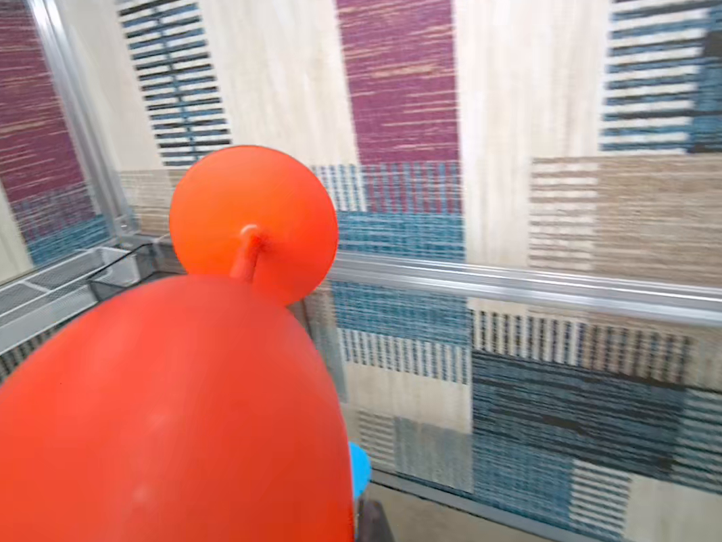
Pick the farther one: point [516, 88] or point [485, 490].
point [485, 490]
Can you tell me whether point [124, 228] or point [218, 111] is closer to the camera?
point [218, 111]
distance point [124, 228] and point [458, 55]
66.6 cm
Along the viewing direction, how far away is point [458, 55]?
48.3 cm
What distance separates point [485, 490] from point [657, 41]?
61.0 cm
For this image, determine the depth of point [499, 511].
71.5 cm
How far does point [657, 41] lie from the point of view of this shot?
41.0 cm
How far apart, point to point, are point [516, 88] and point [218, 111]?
40.6 cm
